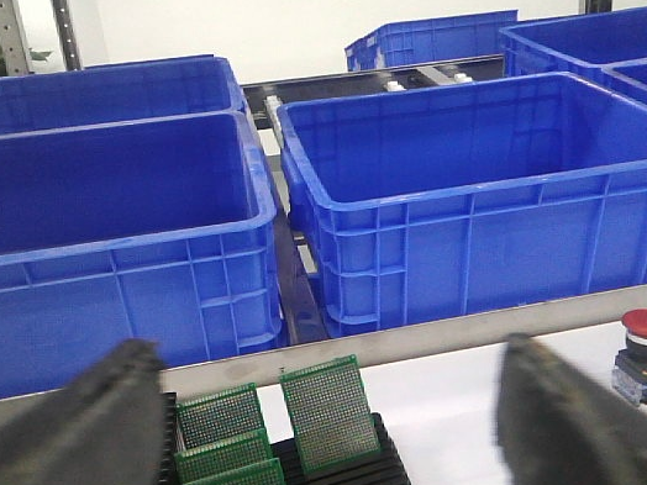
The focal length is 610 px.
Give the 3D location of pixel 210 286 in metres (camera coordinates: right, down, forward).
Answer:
(-0.103, 0.040, 0.554)

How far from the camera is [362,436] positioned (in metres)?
0.45

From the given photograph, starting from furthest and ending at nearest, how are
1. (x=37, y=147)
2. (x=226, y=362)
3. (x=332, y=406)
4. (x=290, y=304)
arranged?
(x=37, y=147) > (x=290, y=304) > (x=226, y=362) > (x=332, y=406)

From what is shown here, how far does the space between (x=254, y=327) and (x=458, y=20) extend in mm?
1464

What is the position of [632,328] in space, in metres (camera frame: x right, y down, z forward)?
(0.258, 0.072, 0.514)

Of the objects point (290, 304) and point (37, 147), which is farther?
point (37, 147)

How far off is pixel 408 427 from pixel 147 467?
0.46 metres

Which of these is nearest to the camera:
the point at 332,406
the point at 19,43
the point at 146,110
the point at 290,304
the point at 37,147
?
the point at 332,406

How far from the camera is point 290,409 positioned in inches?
17.63

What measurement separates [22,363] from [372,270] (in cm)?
32.9

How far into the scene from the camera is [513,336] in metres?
0.64

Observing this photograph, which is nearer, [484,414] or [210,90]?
[484,414]

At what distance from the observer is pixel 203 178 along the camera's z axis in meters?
0.82

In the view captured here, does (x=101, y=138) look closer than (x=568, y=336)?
No

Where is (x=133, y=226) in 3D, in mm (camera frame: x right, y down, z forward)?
(-257, -22, 826)

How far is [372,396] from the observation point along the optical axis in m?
0.58

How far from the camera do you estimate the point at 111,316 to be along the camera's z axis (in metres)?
0.55

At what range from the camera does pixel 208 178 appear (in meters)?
0.82

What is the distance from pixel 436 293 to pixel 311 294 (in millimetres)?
140

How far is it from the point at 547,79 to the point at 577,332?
1.294 ft

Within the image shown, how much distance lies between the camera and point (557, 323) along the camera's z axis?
0.65 m

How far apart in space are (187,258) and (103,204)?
32.7cm

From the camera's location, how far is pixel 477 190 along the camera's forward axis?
560 mm
